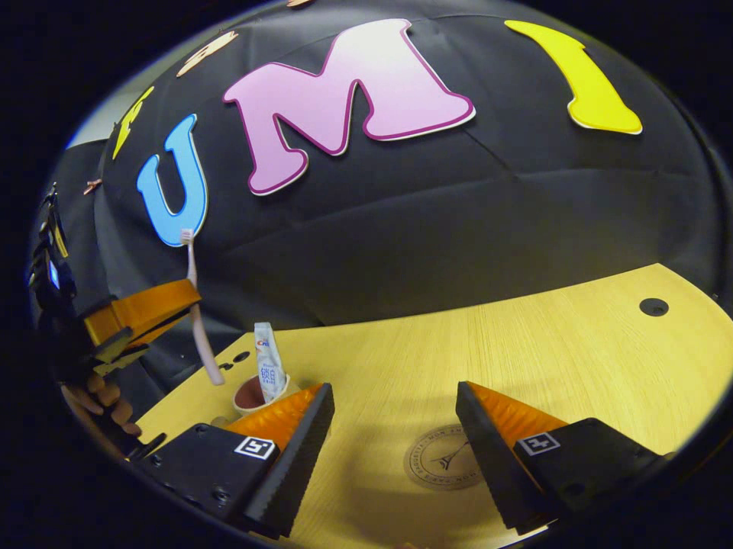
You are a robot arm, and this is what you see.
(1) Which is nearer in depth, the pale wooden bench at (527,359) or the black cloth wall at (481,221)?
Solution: the pale wooden bench
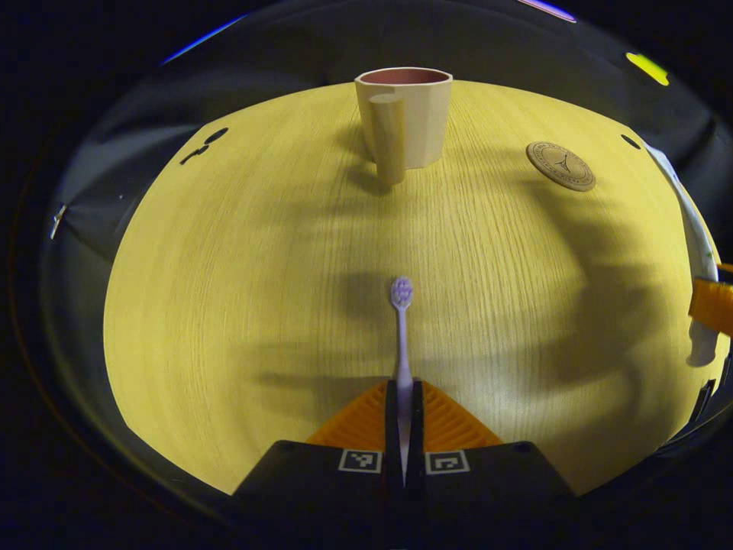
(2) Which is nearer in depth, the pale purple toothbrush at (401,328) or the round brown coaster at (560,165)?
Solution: the pale purple toothbrush
